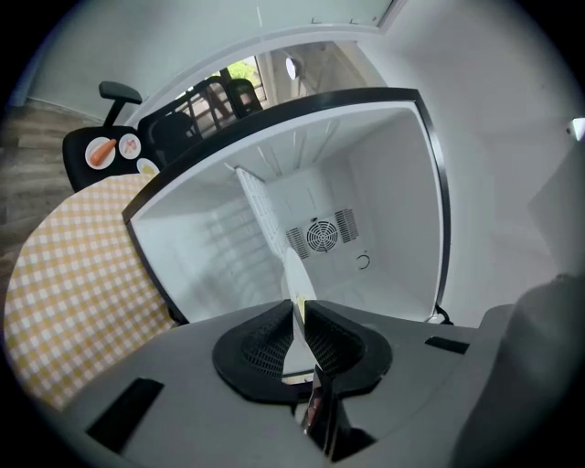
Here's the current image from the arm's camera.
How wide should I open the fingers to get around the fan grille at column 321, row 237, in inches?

3.2 inches

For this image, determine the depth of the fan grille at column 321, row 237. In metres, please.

0.345 metres

